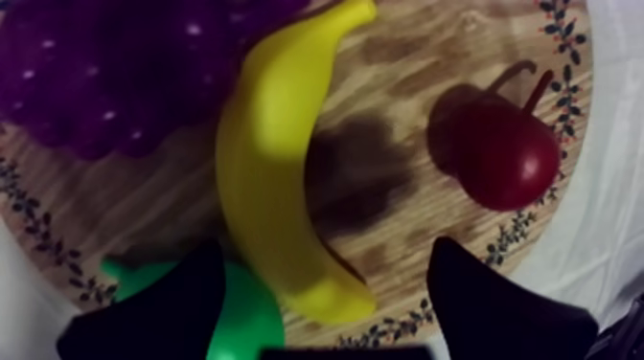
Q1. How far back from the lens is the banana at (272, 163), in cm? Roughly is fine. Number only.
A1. 13

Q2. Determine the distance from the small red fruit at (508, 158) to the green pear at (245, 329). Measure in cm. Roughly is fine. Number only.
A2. 12

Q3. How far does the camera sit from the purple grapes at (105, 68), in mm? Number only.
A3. 87

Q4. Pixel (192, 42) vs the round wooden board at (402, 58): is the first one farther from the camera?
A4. No

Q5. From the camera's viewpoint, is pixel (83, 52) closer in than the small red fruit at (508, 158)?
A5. Yes

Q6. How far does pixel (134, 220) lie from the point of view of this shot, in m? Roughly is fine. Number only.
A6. 0.17

